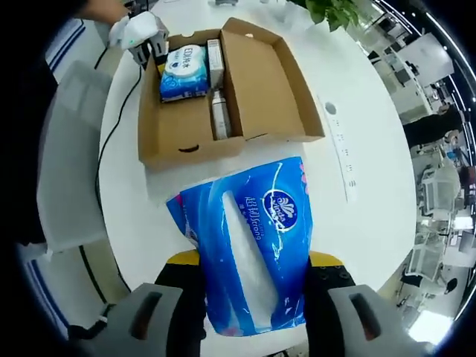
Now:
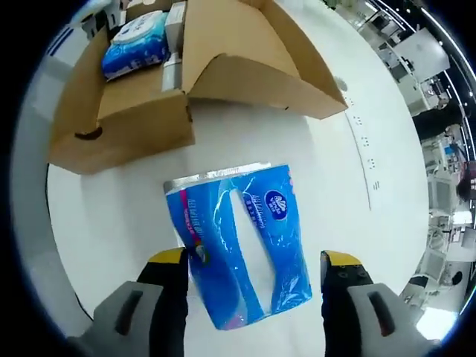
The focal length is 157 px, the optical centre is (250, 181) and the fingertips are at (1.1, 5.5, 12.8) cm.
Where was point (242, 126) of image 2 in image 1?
[259, 145]
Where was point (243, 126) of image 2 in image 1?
[259, 145]
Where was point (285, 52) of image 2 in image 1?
[290, 92]
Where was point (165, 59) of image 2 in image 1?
[209, 93]
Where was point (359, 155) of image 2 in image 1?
[339, 163]
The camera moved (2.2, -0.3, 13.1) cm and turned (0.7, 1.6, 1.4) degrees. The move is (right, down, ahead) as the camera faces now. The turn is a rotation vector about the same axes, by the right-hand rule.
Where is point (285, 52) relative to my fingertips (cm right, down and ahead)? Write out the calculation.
Same point in image 1: (290, 92)
Lens distortion: too large to triangulate
Estimated depth ≈ 15.8 cm
Right of the camera ≈ 4.9 cm
Down from the camera ≈ -17.9 cm
Offset = (right, down, depth) - fingertips = (4.9, -17.9, 15.8) - (1.1, 5.5, 12.8) = (3.8, -23.4, 3.0) cm
Between the fingers? no
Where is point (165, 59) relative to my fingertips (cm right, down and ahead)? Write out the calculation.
Same point in image 1: (209, 93)
Lens distortion: too large to triangulate
Estimated depth ≈ 14.8 cm
Right of the camera ≈ -12.2 cm
Down from the camera ≈ -17.6 cm
Offset = (right, down, depth) - fingertips = (-12.2, -17.6, 14.8) - (1.1, 5.5, 12.8) = (-13.3, -23.1, 2.0) cm
Between the fingers? no
